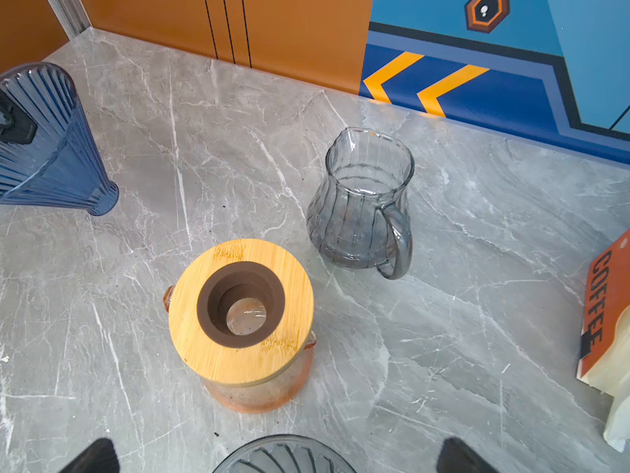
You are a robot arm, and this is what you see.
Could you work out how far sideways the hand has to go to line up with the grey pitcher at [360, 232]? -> Best guess: 7.6 centimetres right.
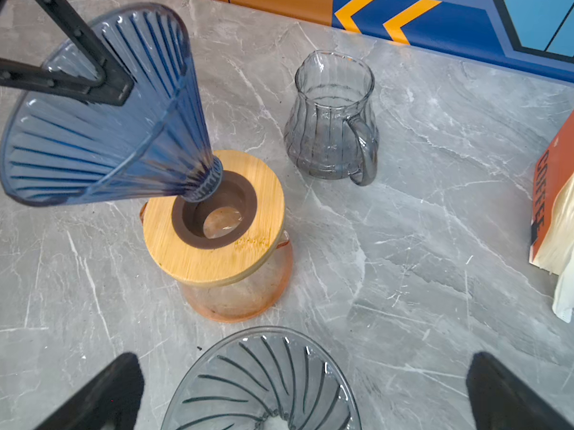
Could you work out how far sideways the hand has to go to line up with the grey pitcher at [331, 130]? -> Best guess: 2.5 centimetres right.
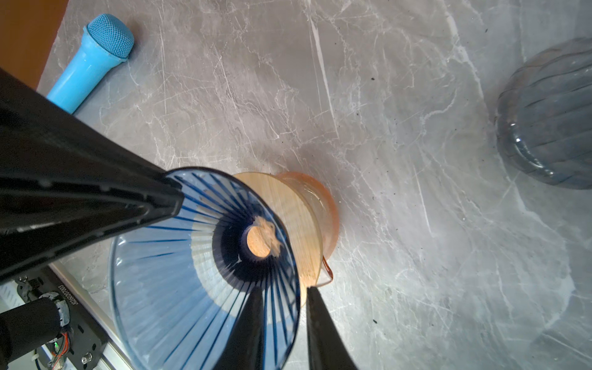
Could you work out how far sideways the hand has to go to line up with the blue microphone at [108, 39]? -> Best guess: 23.1 centimetres left.
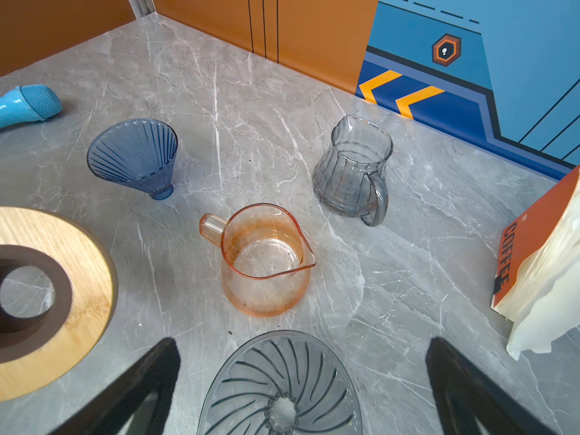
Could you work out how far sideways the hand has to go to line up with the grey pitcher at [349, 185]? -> Best guess: 5.8 centimetres right.
